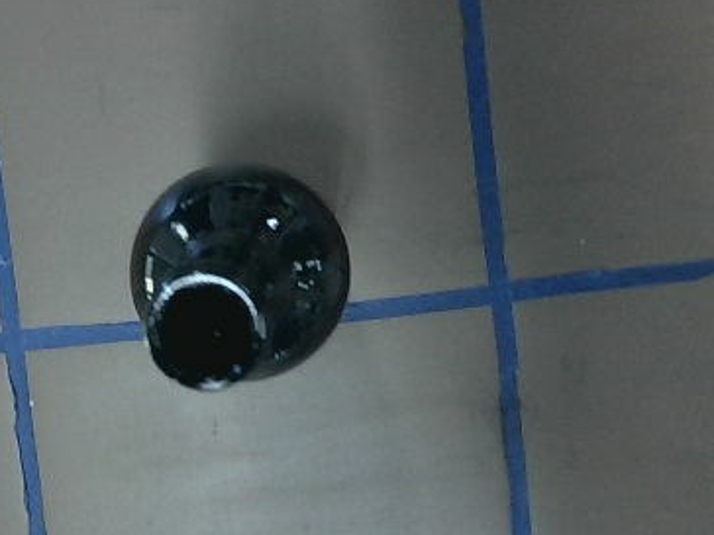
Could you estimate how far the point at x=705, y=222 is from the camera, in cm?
45.1
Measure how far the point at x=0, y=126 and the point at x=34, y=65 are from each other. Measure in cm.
3.4
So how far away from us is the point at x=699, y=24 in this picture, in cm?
44.0
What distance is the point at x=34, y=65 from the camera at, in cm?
42.6
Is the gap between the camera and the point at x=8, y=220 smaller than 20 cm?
No.
